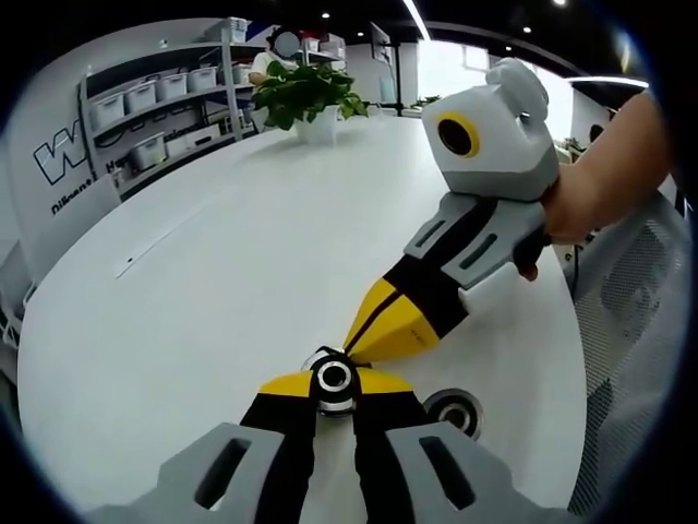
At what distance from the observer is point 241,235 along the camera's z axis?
27.2cm

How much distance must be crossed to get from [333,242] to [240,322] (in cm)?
12.7

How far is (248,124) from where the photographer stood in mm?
2136

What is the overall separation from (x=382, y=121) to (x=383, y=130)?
371 millimetres

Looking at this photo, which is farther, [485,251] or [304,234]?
[304,234]

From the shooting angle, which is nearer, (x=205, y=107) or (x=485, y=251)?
(x=485, y=251)

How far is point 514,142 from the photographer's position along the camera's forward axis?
0.244ft

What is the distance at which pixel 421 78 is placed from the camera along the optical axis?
371.8 centimetres

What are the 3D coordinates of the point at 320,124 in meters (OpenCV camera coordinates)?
(-0.076, -0.438, 0.621)

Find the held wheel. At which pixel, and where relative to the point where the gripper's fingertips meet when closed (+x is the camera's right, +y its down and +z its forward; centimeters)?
[335, 376], offset (-0.9, 0.6, 0.9)

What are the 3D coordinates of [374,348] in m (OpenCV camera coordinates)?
(0.015, 0.042, 0.111)

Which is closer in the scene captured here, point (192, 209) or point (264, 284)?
point (264, 284)

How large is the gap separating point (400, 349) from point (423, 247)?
2.47 inches

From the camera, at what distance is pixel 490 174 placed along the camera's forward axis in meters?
0.099

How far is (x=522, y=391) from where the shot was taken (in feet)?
0.363

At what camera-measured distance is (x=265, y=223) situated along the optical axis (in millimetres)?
290

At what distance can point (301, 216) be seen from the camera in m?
0.296

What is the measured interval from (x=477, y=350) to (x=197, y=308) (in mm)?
242
